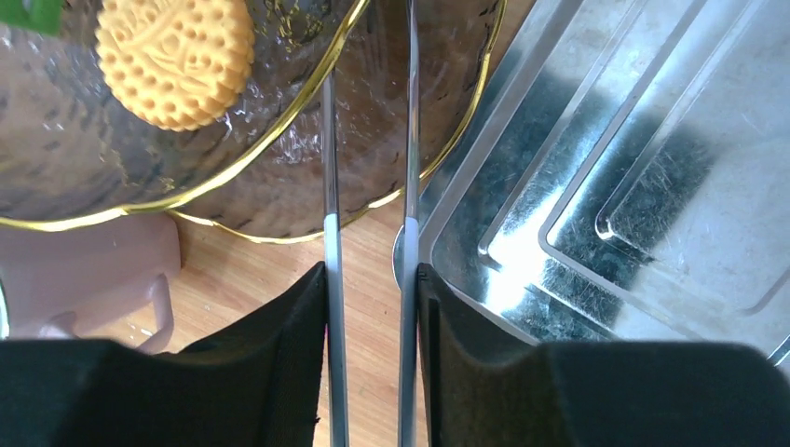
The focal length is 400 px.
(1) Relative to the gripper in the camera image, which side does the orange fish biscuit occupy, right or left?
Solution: Left.
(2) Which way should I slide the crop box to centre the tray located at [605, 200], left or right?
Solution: Right.
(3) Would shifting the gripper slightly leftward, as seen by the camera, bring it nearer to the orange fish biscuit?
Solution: Yes.
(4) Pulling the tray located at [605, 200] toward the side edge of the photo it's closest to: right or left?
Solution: Right.
